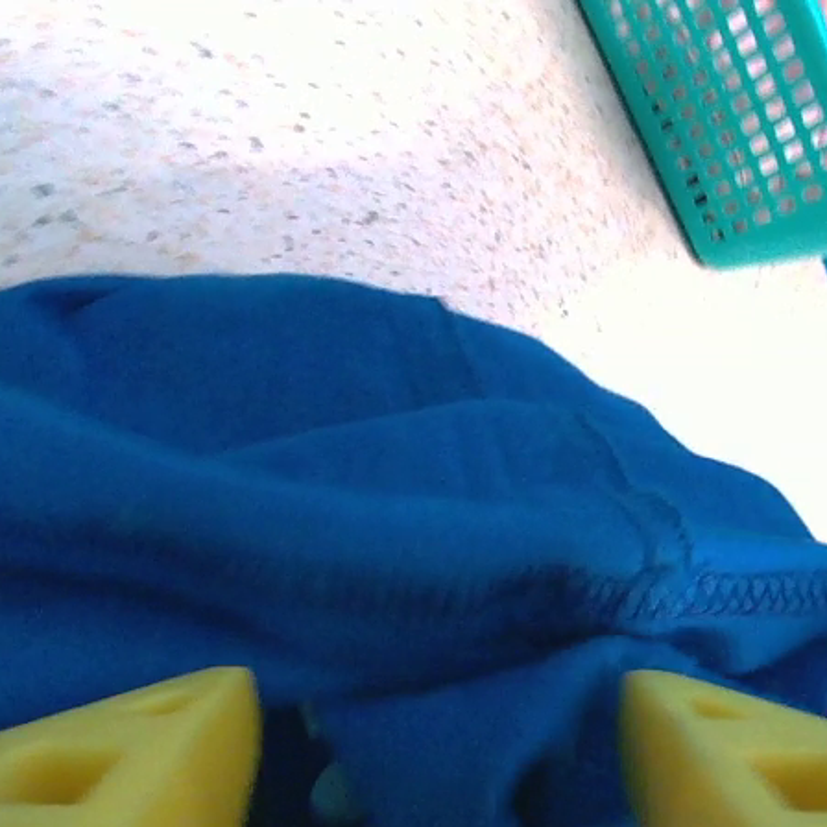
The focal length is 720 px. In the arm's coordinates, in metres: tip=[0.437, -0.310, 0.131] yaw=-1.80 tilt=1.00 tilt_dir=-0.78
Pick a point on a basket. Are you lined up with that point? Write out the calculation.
Basket: at (759, 148)
Spot straight below the gripper: (396, 704)
Gap right in the picture ≈ 0.235 m
Gap up in the picture ≈ 0.248 m
Picture right, in the arm's axes = (cos(yaw), sin(yaw)) = (cos(-1.80), sin(-1.80)) = (-0.227, -0.974)
Picture up, in the arm's axes = (-sin(yaw), cos(yaw)) = (0.974, -0.227)
Move = gap right × picture right + gap up × picture up = 0.235 × (-0.227, -0.974) + 0.248 × (0.974, -0.227) = (0.188, -0.285) m
Goal = tip + move = (0.437, -0.310) + (0.188, -0.285) = (0.625, -0.595) m
Distance to move = √(0.188² + (-0.285)²) = 0.341 m
Lined up (within 0.02 m)? 0.341 ≥ 0.02, so no
